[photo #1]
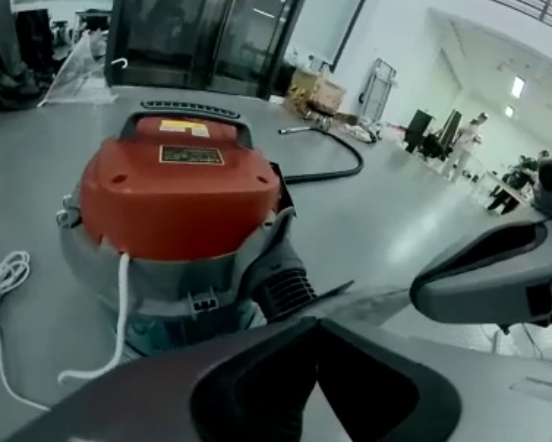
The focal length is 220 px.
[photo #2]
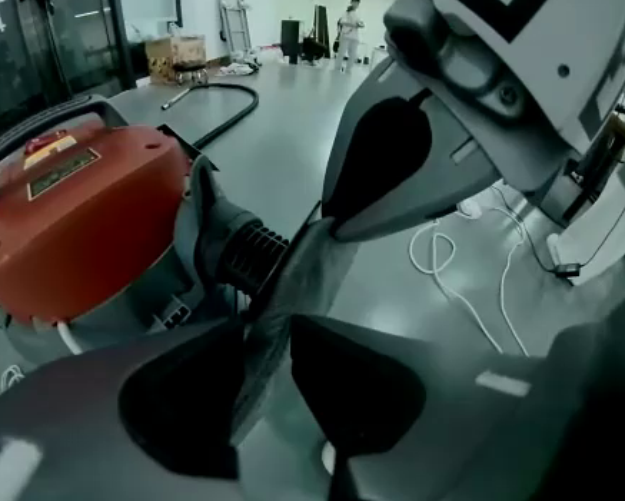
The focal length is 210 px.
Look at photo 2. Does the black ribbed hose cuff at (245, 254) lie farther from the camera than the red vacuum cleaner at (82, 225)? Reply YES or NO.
YES.

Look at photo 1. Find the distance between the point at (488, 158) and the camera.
The camera is 5.07 m from the point at (488, 158).

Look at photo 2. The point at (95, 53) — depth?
I'd estimate 0.81 m.

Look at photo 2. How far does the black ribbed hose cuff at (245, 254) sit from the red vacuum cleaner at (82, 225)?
Close to 0.10 m.

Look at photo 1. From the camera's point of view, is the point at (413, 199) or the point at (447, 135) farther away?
Probably the point at (447, 135).

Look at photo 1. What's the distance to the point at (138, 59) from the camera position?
The camera is 1.52 m from the point at (138, 59).

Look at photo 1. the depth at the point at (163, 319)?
0.20 m.

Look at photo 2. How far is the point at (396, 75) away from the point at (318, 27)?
7.39 m

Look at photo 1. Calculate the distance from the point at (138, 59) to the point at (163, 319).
Approximately 2.25 m.

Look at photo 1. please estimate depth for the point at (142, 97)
I'd estimate 1.51 m.

